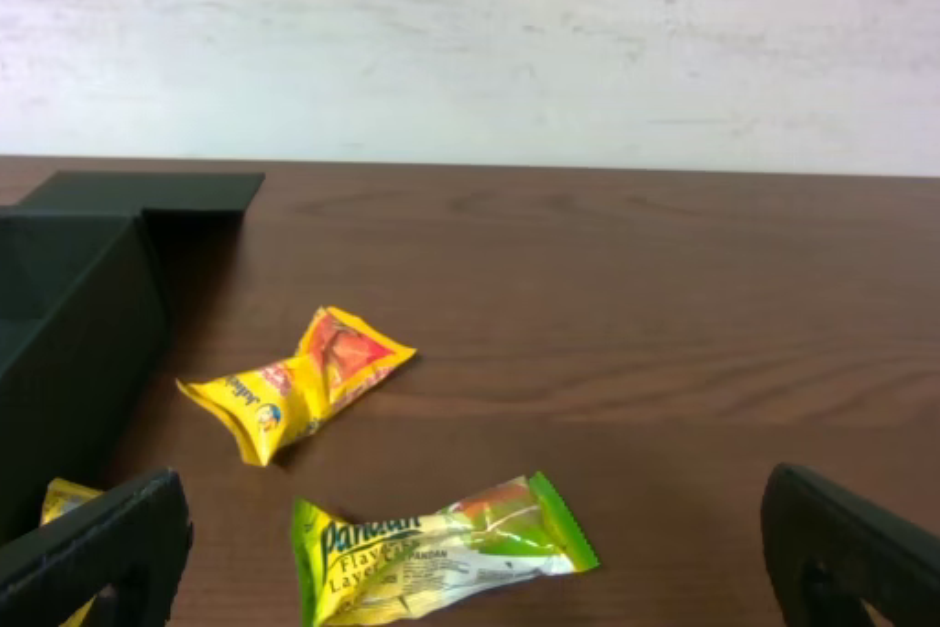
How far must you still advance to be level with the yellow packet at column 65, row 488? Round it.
Approx. 5 inches.
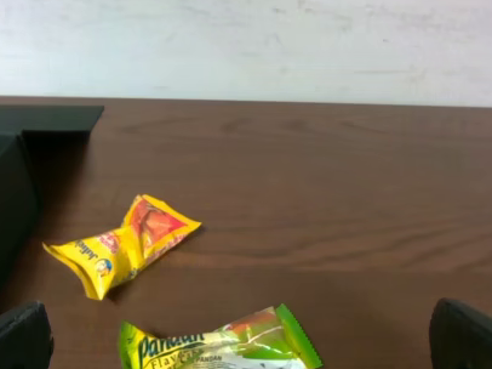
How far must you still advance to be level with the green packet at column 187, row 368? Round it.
Approx. 4 inches.
